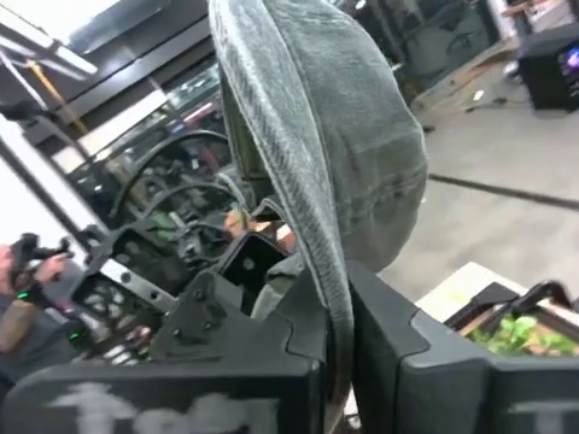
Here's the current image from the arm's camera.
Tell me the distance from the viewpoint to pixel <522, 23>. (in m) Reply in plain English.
2.99 metres.
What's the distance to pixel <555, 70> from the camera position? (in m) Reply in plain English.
It's roughly 2.56 metres from the lens.
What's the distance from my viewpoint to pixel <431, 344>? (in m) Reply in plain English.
0.06 metres.
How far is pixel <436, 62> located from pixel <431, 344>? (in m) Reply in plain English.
4.91 metres or so.
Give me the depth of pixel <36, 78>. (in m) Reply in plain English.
It's about 3.33 metres away.
